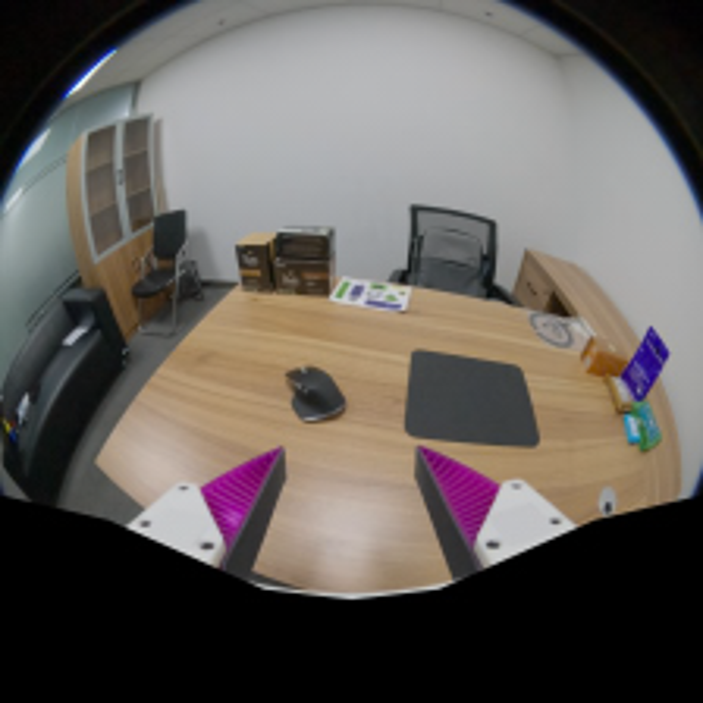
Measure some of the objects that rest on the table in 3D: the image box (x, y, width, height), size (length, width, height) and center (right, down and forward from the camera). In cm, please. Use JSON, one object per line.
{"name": "black computer mouse", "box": [286, 367, 59, 57], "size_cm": [10.2, 6.8, 4.2], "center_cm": [-6.3, 6.9, 43.8]}

